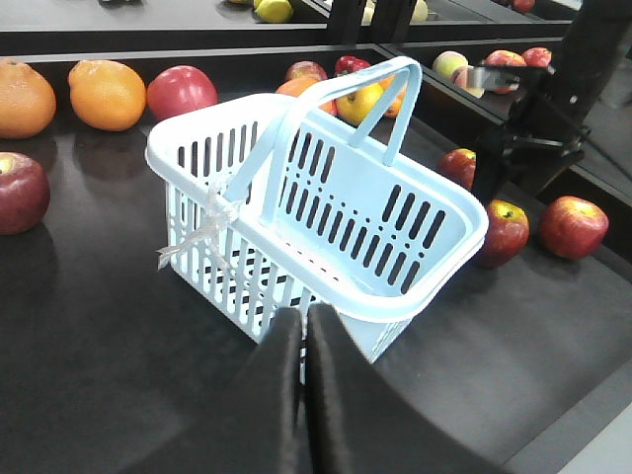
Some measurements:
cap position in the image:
Not in the image.
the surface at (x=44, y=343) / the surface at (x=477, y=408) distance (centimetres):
39
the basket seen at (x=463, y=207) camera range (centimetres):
44
